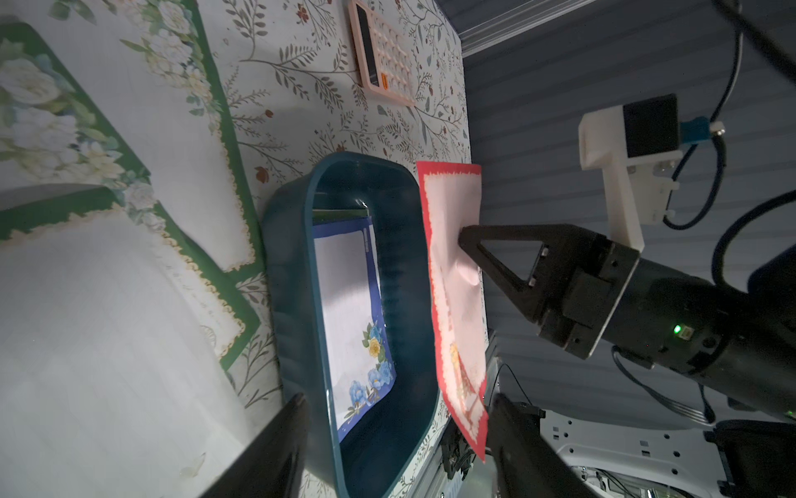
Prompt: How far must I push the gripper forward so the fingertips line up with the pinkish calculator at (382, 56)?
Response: Roughly 330 millimeters.

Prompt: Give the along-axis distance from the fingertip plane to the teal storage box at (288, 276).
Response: Roughly 90 millimeters.

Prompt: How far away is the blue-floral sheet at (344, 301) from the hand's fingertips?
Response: Roughly 167 millimeters.

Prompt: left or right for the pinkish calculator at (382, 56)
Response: Left.

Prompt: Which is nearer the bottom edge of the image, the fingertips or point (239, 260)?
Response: The fingertips.

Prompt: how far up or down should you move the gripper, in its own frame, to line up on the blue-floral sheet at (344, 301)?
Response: Down by 68 millimeters.

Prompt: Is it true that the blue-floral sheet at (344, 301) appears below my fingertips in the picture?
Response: No.

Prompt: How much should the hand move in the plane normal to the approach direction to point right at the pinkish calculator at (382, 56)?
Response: Left by 17 millimeters; up by 129 millimeters.

